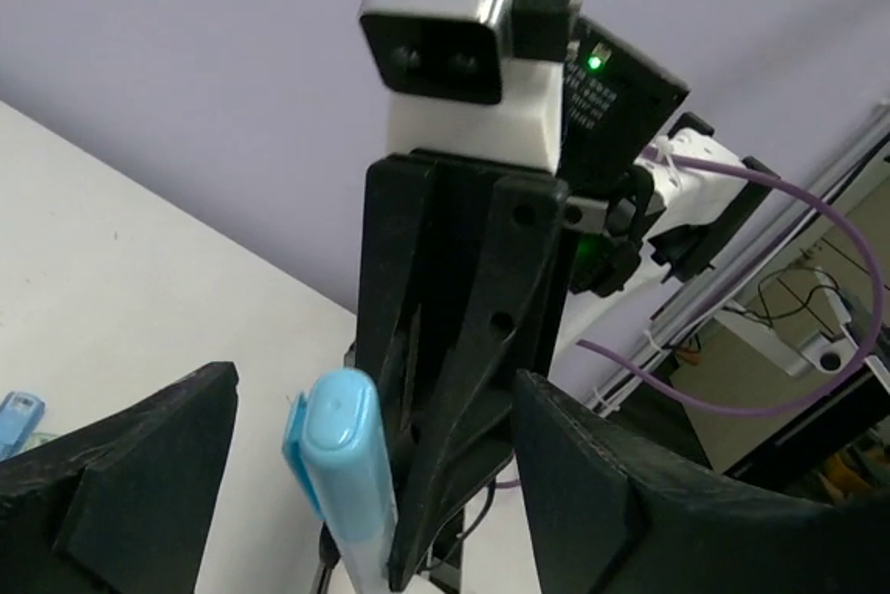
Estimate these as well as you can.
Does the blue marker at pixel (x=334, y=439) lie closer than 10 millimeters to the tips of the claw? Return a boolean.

False

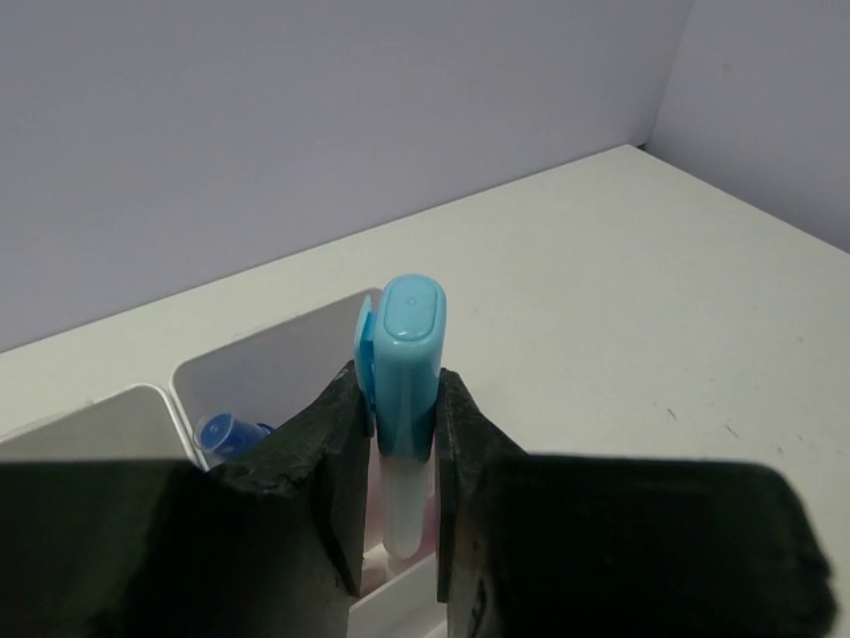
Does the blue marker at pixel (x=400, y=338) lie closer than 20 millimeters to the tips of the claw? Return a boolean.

False

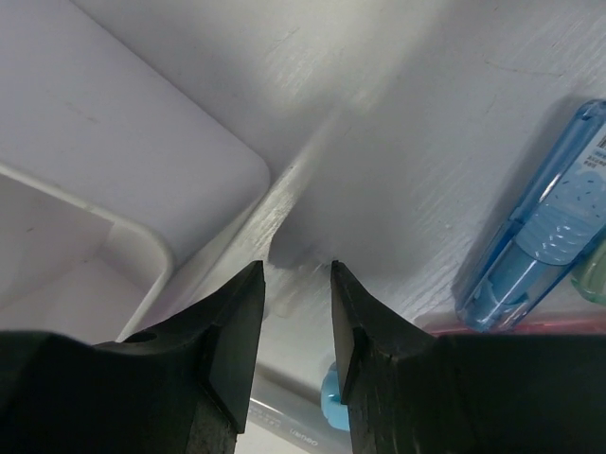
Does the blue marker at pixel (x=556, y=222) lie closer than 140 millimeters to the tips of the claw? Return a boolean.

True

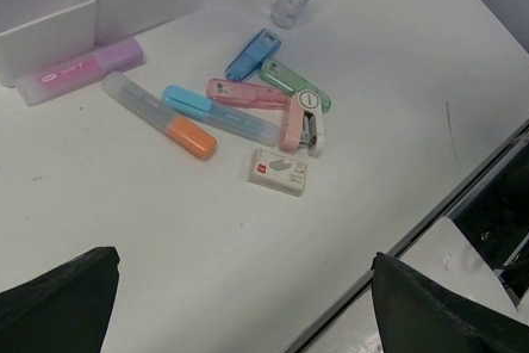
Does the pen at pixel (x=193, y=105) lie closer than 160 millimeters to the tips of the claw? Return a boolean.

False

